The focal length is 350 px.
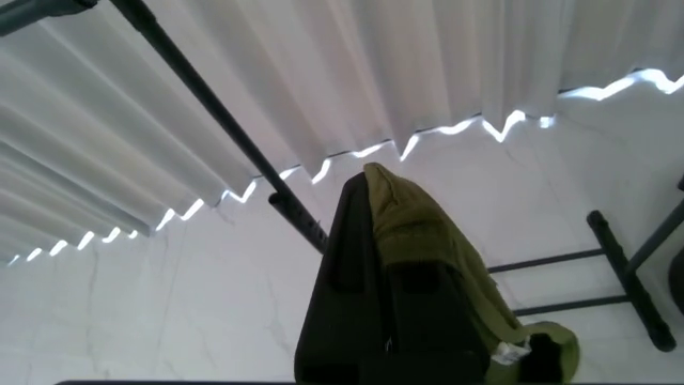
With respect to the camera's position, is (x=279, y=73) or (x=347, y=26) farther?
(x=279, y=73)

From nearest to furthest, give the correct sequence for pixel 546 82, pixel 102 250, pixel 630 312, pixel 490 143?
pixel 630 312 → pixel 546 82 → pixel 490 143 → pixel 102 250

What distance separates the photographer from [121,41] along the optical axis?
107.0 centimetres

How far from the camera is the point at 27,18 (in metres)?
0.332

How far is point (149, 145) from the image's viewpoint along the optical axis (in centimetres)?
136.2

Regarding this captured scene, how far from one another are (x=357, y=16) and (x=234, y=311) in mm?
1155

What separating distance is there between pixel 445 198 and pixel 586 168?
48.3 cm

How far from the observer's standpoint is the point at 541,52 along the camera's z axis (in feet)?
3.670

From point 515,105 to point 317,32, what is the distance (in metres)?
0.795

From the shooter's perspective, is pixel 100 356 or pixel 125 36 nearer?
pixel 125 36

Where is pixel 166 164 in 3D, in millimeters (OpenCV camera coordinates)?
(-739, -123, 1440)

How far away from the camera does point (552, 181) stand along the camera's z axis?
3.942 feet

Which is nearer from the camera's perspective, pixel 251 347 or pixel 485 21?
pixel 485 21

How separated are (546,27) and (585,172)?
50.5 centimetres

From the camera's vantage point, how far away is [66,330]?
1.619m

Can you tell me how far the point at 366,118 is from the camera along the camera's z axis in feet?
4.584

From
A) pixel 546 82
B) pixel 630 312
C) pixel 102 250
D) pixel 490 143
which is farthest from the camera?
pixel 102 250

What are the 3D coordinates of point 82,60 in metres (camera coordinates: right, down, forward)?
(-0.803, -0.413, 1.051)

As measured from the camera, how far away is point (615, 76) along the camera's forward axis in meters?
1.263

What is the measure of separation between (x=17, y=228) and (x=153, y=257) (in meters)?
0.770

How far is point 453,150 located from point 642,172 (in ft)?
2.006

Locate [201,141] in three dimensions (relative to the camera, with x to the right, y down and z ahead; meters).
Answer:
(-0.584, -0.216, 1.430)

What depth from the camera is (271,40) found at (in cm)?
108.9
